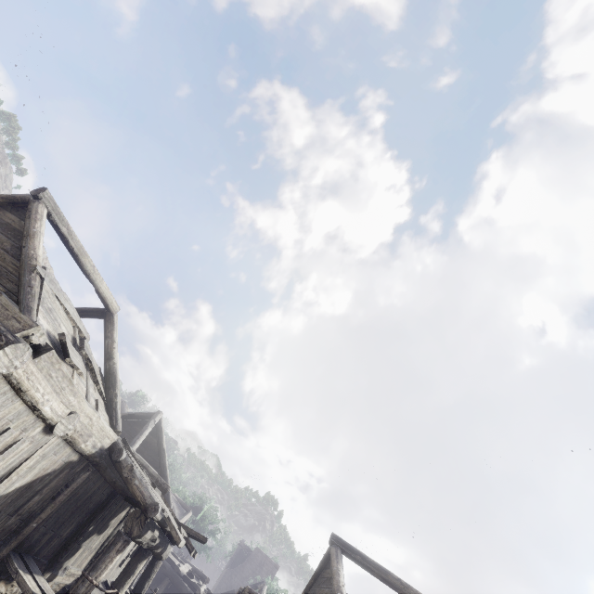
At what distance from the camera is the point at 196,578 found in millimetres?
22453

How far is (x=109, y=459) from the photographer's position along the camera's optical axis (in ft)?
29.0

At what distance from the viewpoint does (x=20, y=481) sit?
6598mm

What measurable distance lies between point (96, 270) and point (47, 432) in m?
5.91

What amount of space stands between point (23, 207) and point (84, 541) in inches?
417

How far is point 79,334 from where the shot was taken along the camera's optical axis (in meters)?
8.38

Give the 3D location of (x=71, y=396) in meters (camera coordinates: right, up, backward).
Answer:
(-5.20, -2.31, -6.87)

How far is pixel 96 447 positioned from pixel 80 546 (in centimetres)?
434

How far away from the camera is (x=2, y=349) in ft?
16.8

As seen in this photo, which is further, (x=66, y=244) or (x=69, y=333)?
(x=66, y=244)

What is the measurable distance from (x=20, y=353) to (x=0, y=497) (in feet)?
11.8

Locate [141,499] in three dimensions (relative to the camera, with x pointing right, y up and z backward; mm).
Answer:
(-4167, -5436, -7961)

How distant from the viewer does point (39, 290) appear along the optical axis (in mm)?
6598

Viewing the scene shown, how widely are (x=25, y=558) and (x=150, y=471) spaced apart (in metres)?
4.59

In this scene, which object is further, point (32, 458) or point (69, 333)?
point (69, 333)

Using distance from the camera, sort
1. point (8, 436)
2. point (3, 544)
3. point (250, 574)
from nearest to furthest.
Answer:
point (8, 436) < point (3, 544) < point (250, 574)

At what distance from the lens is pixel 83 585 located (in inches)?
261

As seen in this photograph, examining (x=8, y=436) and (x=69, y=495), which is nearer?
(x=8, y=436)

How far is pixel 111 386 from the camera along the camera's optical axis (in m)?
9.72

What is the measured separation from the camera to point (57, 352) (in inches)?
258

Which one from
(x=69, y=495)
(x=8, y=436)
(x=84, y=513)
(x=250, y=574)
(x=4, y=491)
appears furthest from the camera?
(x=250, y=574)

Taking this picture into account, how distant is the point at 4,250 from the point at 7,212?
1884 millimetres

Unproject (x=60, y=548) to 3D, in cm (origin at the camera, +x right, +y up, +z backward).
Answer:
(-689, -735, -866)
